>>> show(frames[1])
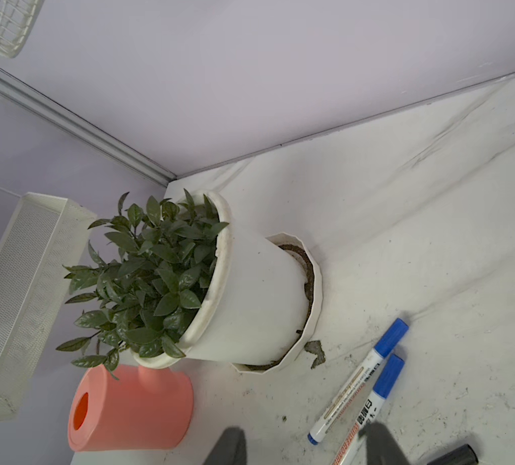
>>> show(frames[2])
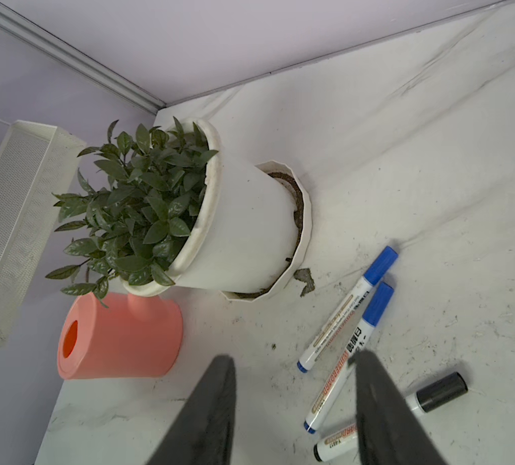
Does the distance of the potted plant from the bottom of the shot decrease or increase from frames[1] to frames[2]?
Increase
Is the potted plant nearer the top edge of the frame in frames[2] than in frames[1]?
Yes
